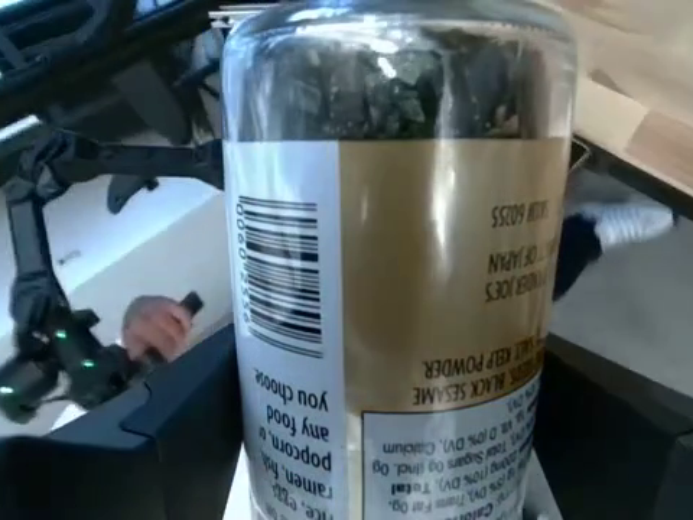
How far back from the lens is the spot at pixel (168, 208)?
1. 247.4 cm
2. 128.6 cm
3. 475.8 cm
1. 247.4 cm
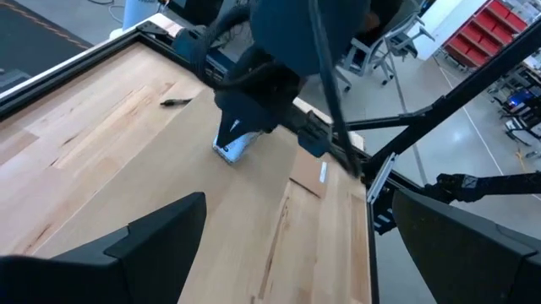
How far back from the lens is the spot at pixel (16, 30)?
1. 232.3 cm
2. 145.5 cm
2. 145.5 cm
